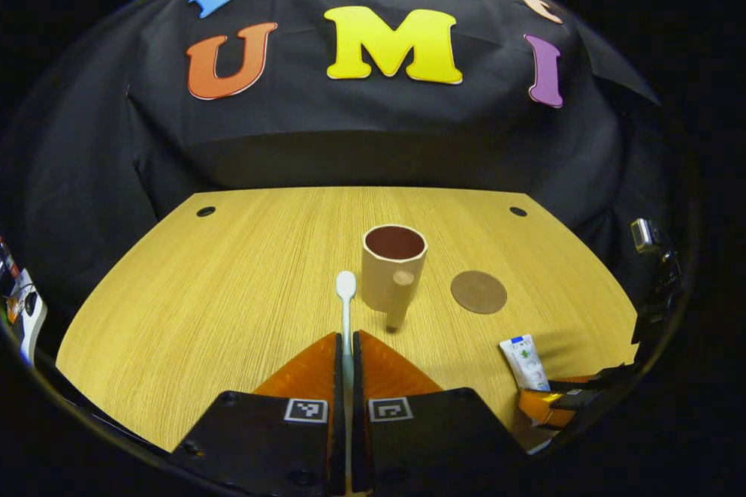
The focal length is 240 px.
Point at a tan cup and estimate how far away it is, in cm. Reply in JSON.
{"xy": [396, 245], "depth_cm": 30.2}
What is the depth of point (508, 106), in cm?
44.7
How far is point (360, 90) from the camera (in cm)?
48.4
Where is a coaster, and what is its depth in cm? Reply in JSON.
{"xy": [479, 291], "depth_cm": 30.5}
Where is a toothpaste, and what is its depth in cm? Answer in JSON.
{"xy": [519, 350], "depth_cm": 20.1}
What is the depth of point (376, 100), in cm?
49.5
